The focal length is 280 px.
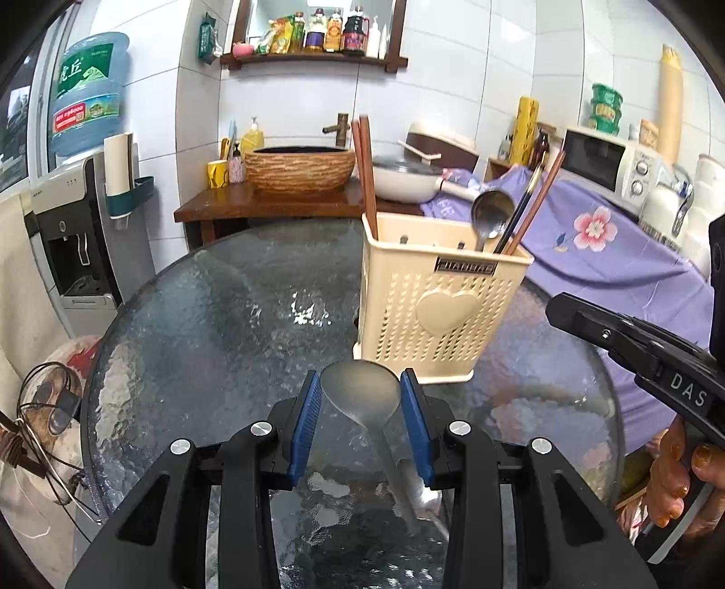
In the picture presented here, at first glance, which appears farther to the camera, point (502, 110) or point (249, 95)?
point (502, 110)

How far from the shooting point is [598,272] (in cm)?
56.9

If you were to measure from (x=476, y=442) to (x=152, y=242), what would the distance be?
1106 millimetres

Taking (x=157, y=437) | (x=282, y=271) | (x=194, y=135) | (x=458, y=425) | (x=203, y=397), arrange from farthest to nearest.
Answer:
(x=194, y=135) > (x=282, y=271) > (x=203, y=397) > (x=157, y=437) > (x=458, y=425)

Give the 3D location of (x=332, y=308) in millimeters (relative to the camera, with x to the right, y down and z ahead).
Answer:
(-41, 5, 383)

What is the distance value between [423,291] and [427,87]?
122.8 centimetres

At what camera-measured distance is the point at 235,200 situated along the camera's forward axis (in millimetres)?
779

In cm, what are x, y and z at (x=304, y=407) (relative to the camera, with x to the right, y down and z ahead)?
(-2.1, 3.7, 9.5)

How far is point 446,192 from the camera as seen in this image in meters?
0.813

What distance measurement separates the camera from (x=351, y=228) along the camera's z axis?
2.086 feet

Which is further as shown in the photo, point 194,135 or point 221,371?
point 194,135

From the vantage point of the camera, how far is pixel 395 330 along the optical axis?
0.234m

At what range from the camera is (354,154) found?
837 millimetres

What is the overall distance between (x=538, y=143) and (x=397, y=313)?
1161 mm

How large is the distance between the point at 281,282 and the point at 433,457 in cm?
39.0

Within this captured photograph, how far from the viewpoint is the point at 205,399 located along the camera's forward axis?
23.8cm

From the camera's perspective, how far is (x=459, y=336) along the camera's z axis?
0.250 meters

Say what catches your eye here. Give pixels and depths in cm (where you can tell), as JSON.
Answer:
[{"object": "translucent spoon", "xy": [360, 395]}, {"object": "cream utensil basket", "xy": [435, 308], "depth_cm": 22.1}]
